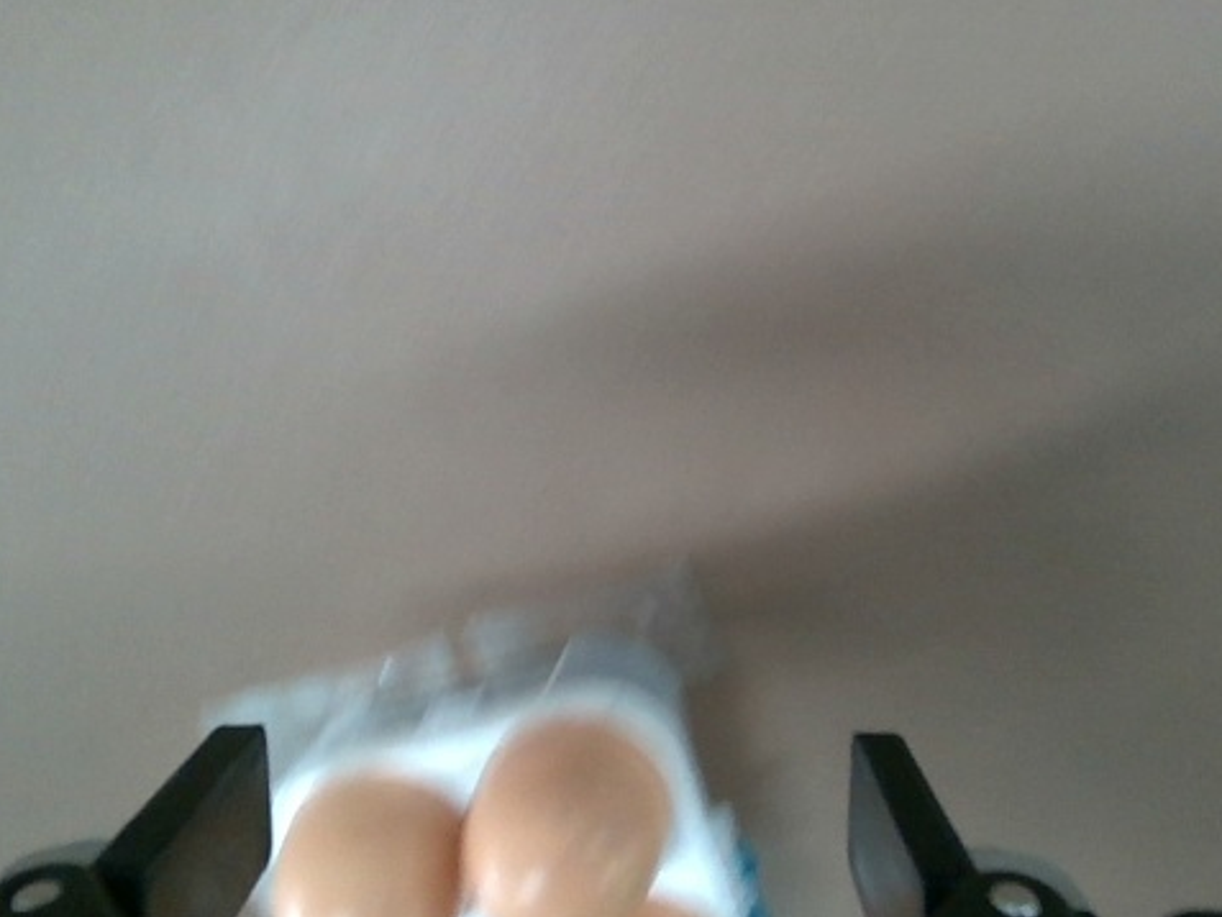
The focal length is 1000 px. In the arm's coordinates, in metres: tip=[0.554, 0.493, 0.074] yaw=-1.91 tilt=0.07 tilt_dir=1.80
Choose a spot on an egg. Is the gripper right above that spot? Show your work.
Egg: pixel (567, 823)
Spot straight below the gripper: (604, 590)
Error right in the picture ≈ -0.003 m
Error up in the picture ≈ -0.025 m
Picture right, in the arm's axes = (cos(yaw), sin(yaw)) = (cos(-1.91), sin(-1.91)) = (-0.333, -0.943)
Picture up, in the arm's axes = (-sin(yaw), cos(yaw)) = (0.943, -0.333)
Move = error right × picture right + error up × picture up = -0.003 × (-0.333, -0.943) + (-0.025) × (0.943, -0.333) = (-0.023, 0.011) m
Goal = tip + move = (0.554, 0.493) + (-0.023, 0.011) = (0.531, 0.504) m
Distance to move = √((-0.023)² + 0.011²) = 0.025 m
Lined up (within 0.02 m)? 0.025 ≥ 0.02, so no
